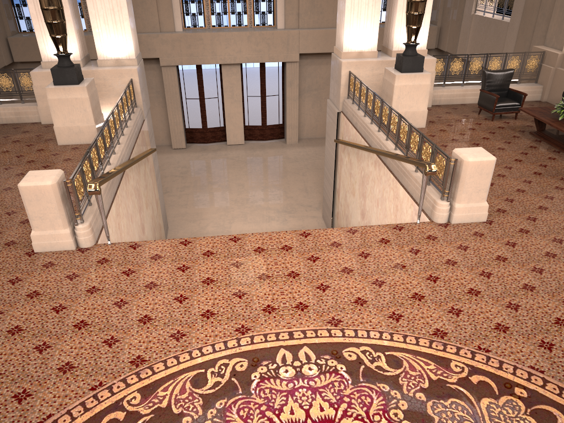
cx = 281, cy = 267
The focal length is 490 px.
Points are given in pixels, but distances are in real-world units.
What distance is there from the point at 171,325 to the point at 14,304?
5.22 ft

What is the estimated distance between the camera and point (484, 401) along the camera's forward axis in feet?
11.8

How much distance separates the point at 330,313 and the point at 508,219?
298 centimetres

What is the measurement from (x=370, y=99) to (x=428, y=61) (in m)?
2.29

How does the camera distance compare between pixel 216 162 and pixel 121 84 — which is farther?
pixel 216 162

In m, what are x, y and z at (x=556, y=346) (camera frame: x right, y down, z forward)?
(2.30, 0.67, 4.08)

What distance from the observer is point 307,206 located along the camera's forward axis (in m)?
13.1

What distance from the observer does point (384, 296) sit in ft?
15.4

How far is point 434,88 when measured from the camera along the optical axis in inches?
407

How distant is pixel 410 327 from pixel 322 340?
0.80 metres

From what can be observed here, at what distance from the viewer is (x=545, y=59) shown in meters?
10.4

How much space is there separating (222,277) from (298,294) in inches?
32.6

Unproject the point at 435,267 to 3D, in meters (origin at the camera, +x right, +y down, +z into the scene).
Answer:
(1.61, 0.01, 5.10)

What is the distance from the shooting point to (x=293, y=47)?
1550cm

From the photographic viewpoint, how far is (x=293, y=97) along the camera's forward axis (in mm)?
16409

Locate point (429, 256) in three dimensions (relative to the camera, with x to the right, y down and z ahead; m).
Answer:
(1.61, -0.12, 5.29)

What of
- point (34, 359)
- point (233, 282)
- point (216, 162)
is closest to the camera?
point (34, 359)

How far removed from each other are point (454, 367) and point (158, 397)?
92.1 inches

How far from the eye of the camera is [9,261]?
5.27 m

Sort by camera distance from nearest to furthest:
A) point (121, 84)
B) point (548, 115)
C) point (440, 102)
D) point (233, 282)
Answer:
point (233, 282)
point (548, 115)
point (121, 84)
point (440, 102)

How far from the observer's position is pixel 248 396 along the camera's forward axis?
366cm

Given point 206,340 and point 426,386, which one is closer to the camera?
point 426,386

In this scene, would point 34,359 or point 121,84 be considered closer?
point 34,359
